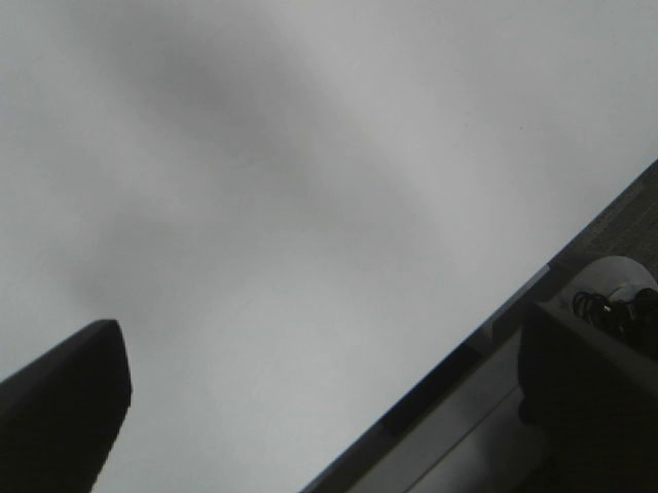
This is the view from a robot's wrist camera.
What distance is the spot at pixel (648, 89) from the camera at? About 10.7 inches
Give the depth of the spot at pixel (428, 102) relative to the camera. About 9.4 inches
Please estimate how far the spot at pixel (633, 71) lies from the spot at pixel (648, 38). About 0.8 inches
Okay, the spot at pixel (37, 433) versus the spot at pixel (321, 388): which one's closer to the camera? The spot at pixel (37, 433)
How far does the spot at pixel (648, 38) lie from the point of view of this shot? About 10.6 inches
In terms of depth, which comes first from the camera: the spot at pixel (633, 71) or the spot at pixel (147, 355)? The spot at pixel (147, 355)
